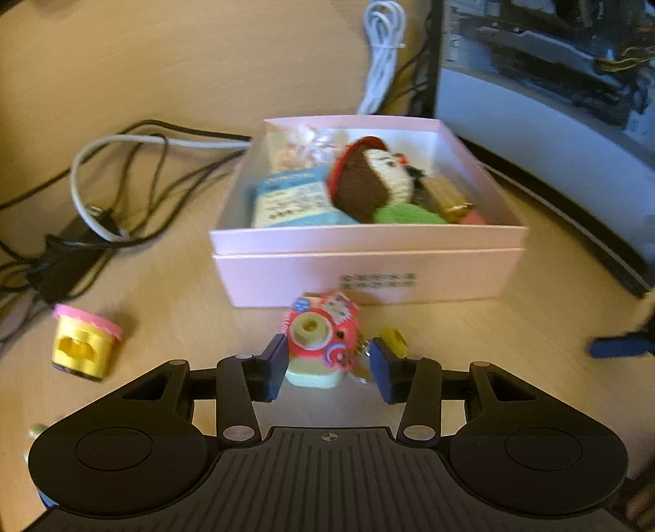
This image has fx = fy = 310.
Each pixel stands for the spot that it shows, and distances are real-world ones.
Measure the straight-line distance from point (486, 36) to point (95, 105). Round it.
42 cm

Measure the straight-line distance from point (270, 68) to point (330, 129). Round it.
10 cm

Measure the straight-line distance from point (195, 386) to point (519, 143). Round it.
33 cm

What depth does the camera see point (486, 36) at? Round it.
24 cm

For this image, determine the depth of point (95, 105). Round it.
19 cm

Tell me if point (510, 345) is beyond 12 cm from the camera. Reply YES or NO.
YES

